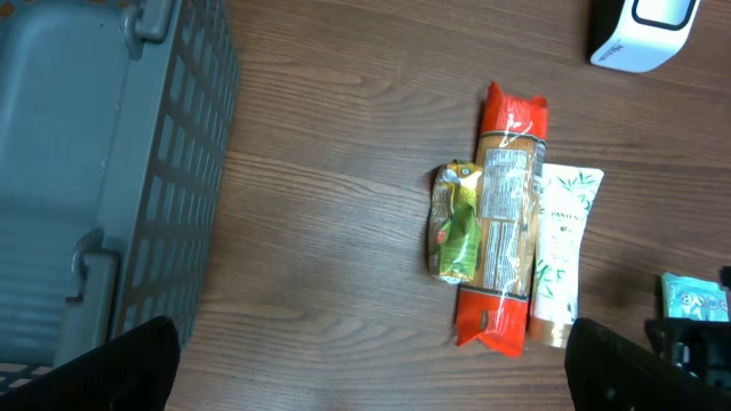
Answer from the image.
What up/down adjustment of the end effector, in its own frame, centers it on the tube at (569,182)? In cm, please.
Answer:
10 cm down
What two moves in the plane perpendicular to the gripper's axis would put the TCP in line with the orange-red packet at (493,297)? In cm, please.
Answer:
14 cm to the right, 19 cm down
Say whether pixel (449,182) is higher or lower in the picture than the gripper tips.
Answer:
higher
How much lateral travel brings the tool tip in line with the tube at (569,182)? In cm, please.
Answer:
24 cm to the right
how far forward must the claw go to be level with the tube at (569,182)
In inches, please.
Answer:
around 13 in
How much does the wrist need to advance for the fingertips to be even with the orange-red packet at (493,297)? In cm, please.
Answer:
around 25 cm
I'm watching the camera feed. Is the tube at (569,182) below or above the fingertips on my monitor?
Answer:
above
